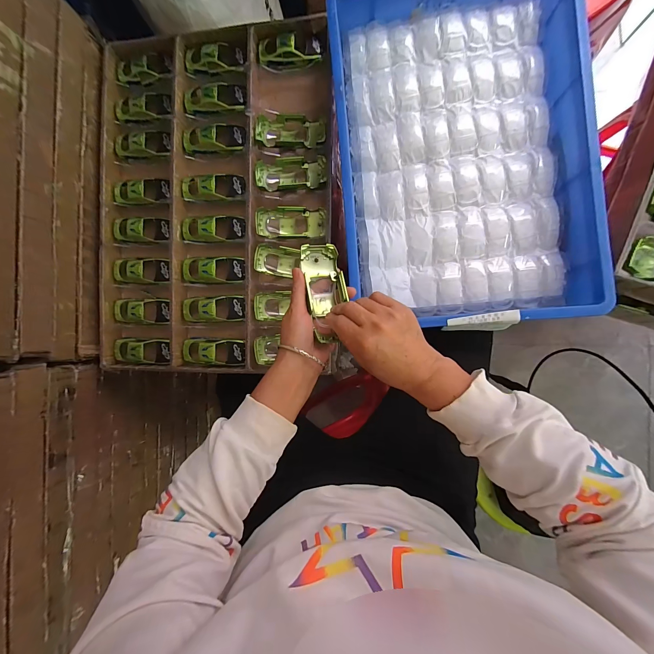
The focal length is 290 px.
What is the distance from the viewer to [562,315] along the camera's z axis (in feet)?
1.390

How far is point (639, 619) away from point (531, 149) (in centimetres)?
56.8

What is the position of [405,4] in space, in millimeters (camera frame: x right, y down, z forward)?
(134, -547, 491)

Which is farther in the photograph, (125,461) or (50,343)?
(125,461)

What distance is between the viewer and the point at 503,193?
46.9 centimetres

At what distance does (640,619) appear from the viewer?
187 millimetres

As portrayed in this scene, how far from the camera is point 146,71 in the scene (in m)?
0.584

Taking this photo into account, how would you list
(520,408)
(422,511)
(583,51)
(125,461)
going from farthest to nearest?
(125,461), (583,51), (422,511), (520,408)

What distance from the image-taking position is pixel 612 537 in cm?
23.0

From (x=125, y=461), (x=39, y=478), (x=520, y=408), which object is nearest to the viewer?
(x=520, y=408)

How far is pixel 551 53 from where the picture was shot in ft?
1.557

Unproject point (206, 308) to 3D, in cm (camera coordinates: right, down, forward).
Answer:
(-22.7, -3.5, 54.6)

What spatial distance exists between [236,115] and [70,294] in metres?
0.457

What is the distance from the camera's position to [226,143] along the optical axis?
1.845 feet

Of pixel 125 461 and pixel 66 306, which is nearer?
pixel 66 306

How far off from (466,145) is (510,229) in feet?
0.515

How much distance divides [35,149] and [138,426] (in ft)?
1.899

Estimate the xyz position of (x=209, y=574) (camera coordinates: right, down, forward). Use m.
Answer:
(-0.102, 0.214, 0.250)

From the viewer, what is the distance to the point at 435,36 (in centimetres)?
48.1

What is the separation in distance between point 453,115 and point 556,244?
10.64 inches

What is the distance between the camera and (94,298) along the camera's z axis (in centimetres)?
57.8

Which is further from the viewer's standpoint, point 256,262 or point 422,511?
point 256,262

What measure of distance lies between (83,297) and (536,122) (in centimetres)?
85.6
